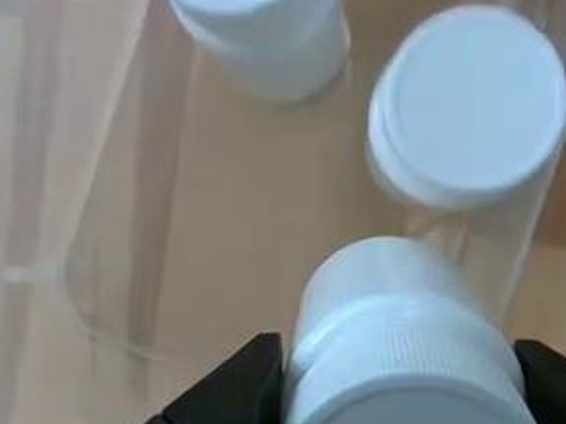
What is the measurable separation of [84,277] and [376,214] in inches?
3.91

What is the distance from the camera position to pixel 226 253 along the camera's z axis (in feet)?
0.69

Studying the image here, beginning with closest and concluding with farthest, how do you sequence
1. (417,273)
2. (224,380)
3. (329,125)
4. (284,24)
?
(224,380), (417,273), (284,24), (329,125)

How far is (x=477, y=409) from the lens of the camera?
0.253 ft

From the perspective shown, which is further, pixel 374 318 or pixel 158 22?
pixel 158 22

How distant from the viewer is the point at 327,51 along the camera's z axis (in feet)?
0.57

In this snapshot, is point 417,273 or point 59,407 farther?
point 59,407

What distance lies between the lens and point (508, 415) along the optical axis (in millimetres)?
76

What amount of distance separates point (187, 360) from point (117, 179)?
6.4cm

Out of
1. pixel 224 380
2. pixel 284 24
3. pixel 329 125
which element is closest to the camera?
pixel 224 380

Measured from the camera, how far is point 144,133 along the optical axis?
216mm

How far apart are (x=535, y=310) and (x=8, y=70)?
0.19 m

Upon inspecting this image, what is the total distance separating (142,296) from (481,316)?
0.451 feet

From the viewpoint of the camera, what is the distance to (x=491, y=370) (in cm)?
8.2

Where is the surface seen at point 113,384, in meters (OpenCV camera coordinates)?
(-0.056, 0.058, 0.214)

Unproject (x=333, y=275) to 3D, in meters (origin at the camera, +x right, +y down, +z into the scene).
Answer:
(0.010, 0.013, 0.127)

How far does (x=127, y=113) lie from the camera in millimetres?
217

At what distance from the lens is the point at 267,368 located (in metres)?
0.09

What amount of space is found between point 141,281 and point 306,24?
0.11m

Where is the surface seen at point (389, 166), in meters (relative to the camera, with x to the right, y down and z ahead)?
(0.023, -0.010, 0.136)

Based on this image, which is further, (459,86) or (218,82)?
(218,82)

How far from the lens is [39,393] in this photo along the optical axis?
0.22 meters

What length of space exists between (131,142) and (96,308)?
56 mm
